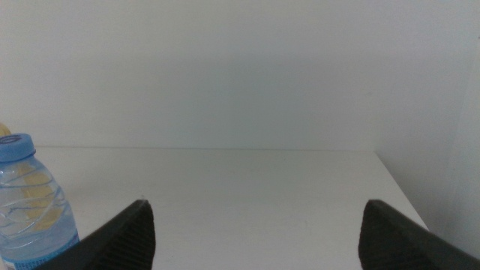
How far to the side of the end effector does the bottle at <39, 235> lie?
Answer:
Left by 17.1 cm.
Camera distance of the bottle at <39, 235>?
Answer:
About 27.7 cm.
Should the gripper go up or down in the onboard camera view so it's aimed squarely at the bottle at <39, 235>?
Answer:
Down.
